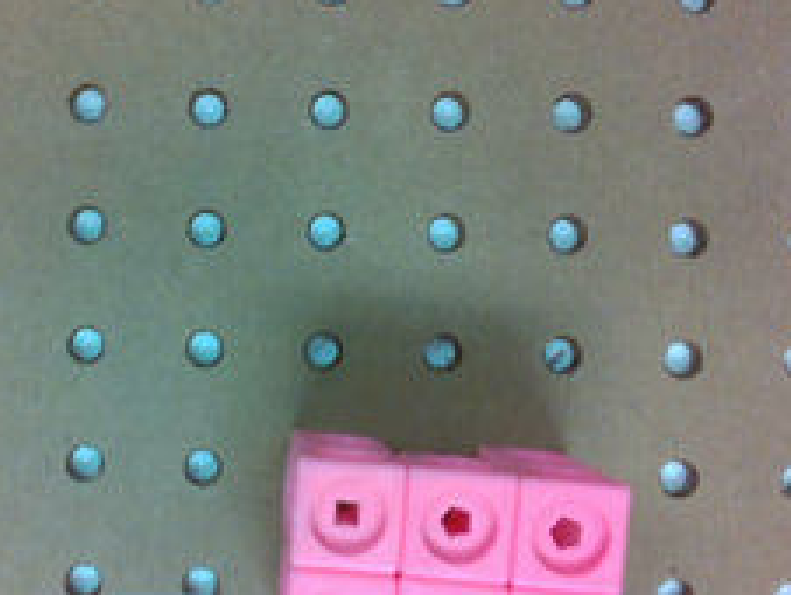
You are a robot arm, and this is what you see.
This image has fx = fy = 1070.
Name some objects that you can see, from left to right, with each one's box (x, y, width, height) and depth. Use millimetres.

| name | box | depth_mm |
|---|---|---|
| pink plastic block | [284, 434, 122, 140] | 190 |
| pink plastic block | [402, 455, 116, 129] | 190 |
| pink plastic block | [511, 476, 119, 119] | 189 |

